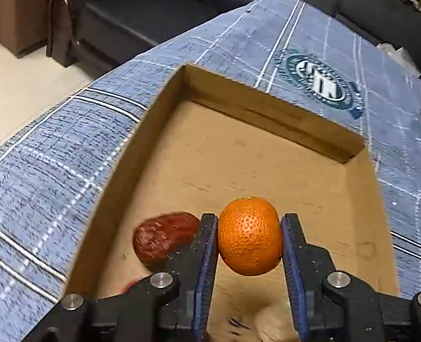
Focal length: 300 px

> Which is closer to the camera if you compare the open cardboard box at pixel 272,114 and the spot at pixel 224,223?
The spot at pixel 224,223.
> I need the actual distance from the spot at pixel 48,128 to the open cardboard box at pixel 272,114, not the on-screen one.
7.9 inches.
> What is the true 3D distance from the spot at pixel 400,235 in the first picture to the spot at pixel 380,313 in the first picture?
10.5 inches.
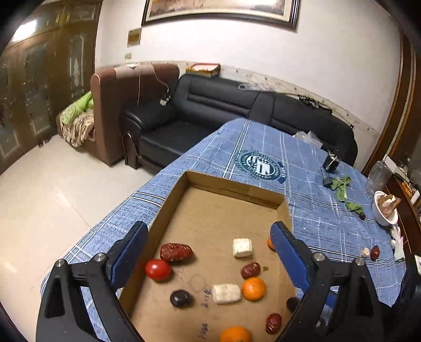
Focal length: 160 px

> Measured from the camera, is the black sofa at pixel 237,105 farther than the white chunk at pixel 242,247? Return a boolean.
True
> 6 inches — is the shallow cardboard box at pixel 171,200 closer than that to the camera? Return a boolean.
False
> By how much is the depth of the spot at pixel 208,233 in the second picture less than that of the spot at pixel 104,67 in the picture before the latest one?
36.2 inches.
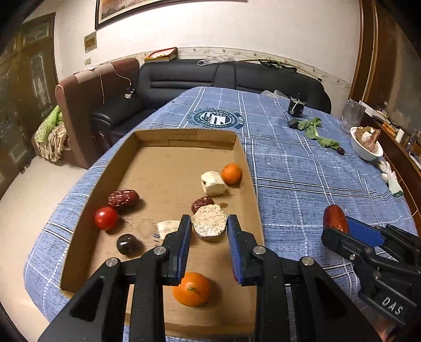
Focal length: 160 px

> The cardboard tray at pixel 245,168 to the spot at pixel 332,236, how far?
6.1 inches.
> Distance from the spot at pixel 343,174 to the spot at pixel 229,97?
18.6 inches.
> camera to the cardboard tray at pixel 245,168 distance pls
9.1 inches.
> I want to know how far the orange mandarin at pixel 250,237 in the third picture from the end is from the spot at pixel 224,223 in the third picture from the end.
0.5 inches.
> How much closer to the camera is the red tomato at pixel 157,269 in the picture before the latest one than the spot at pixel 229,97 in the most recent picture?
15.6 inches.
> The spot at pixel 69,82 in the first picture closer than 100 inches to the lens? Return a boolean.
True
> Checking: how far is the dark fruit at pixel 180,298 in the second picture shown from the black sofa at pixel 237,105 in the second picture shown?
55.4 inches.
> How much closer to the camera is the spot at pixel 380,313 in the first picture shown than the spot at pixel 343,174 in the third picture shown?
8.9 inches.
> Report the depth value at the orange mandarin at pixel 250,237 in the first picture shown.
4.3 inches.
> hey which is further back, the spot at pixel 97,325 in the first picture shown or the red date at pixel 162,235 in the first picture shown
The red date at pixel 162,235 in the first picture shown.
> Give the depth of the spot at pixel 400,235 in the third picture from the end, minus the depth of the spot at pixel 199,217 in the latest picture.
6.0 inches.
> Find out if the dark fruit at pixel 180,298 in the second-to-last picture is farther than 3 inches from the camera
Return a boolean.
True
